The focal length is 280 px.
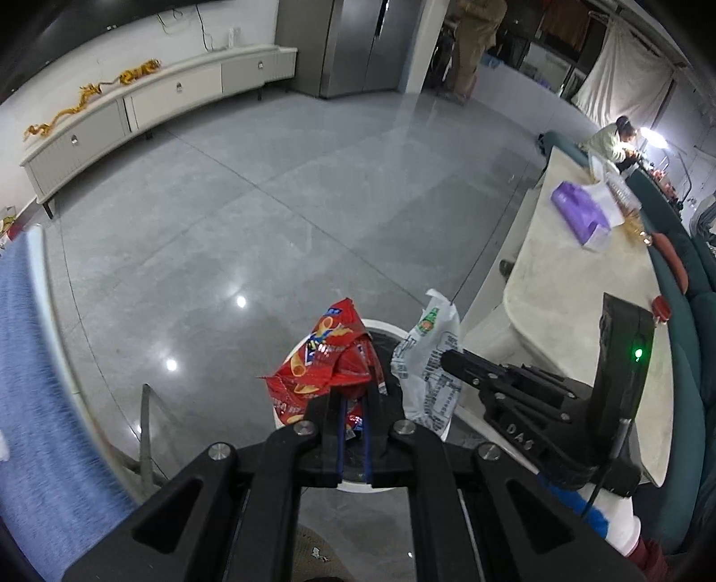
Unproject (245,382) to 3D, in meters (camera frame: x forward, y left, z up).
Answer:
(0.574, 0.248, -0.183)

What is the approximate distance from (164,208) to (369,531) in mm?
1177

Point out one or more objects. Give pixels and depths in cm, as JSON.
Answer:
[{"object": "purple tissue pack", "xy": [581, 216], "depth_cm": 39.4}, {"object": "crumpled red snack wrapper", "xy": [326, 358], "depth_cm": 12.2}, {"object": "grey floor", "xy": [268, 201], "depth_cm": 88.3}]

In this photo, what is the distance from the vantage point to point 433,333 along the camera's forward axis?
0.20m

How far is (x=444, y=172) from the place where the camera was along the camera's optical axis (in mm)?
1205

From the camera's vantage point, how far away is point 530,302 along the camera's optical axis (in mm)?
286

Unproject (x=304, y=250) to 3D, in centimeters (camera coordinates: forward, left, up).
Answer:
(79.1, 14.8, 15.1)

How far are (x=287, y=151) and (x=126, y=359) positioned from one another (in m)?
1.04

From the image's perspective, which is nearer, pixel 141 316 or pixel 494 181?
pixel 141 316

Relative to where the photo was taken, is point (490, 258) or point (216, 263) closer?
point (216, 263)

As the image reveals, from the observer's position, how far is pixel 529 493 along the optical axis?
0.159 feet

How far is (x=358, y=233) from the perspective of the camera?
86.4 centimetres

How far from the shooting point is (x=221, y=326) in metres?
0.63

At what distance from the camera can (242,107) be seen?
133.3cm

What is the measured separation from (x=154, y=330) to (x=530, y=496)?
786 millimetres

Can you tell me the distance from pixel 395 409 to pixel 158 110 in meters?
1.72

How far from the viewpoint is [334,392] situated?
0.11 meters

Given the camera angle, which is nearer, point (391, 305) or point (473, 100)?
point (391, 305)
